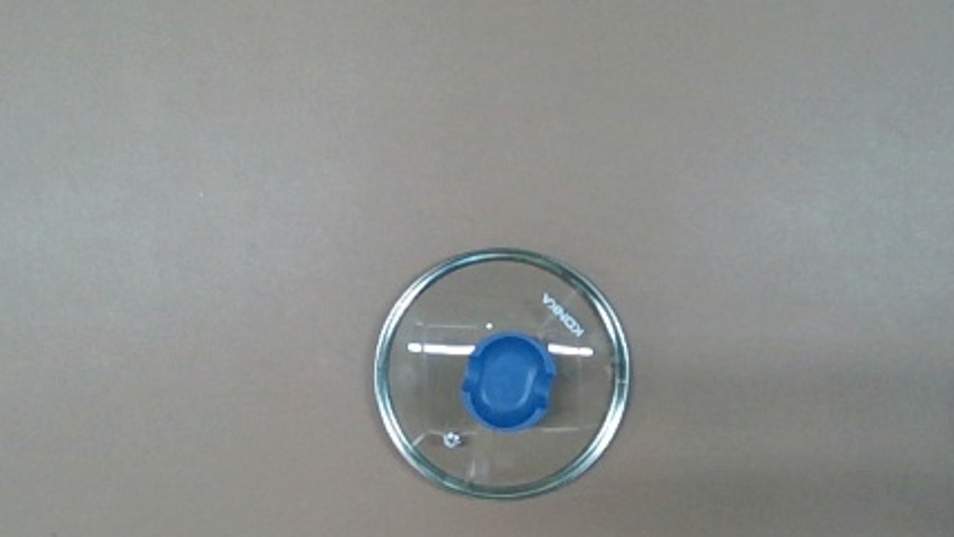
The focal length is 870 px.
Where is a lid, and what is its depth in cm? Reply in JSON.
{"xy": [504, 364], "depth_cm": 54.5}
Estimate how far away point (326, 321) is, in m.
0.59
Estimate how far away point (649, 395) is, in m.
0.59
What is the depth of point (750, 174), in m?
0.58
